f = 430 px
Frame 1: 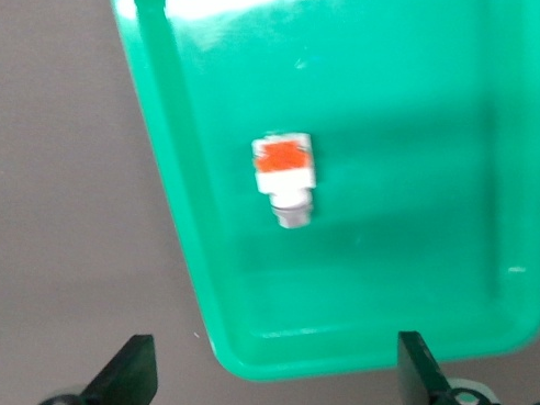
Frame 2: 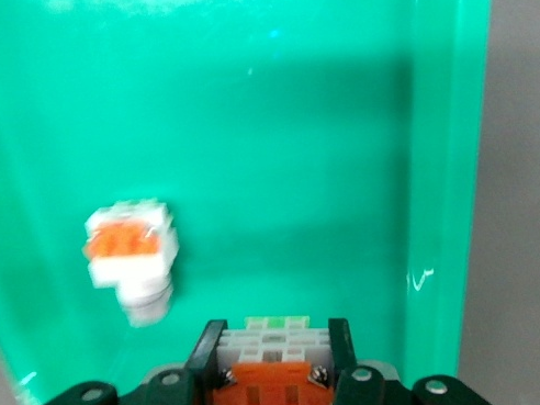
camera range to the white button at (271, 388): 12.5 centimeters
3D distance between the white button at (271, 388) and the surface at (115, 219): 13.5 centimeters
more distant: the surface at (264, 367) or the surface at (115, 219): the surface at (115, 219)
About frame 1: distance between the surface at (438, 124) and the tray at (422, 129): 1.1 centimeters
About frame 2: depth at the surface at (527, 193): 23.6 centimeters
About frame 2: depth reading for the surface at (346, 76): 21.2 centimeters
